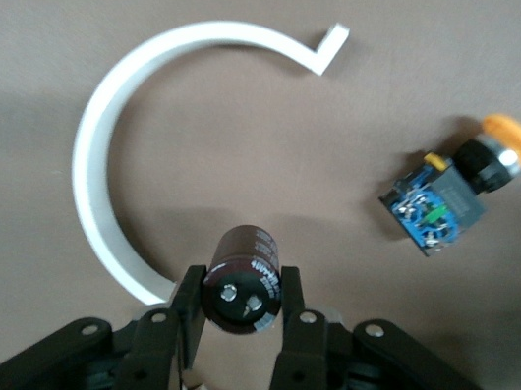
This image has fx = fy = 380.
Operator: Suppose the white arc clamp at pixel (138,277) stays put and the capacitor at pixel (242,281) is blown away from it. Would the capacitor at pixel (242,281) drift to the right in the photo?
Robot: Yes
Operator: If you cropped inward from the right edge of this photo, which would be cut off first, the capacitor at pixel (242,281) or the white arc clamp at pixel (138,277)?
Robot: The capacitor
